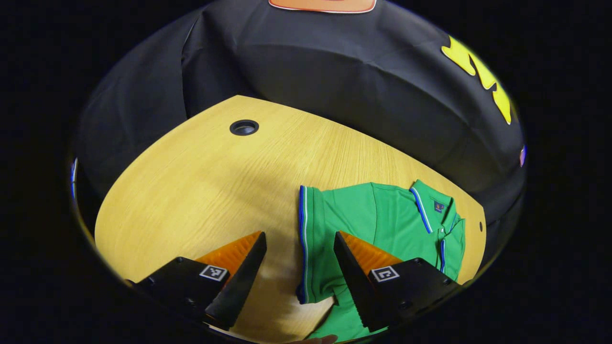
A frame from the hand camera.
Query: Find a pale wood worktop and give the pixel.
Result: (201, 181)
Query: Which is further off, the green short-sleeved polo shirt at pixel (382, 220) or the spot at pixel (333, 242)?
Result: the green short-sleeved polo shirt at pixel (382, 220)
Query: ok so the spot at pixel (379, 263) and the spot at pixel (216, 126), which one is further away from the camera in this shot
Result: the spot at pixel (216, 126)
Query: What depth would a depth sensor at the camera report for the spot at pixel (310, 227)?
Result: 153 mm
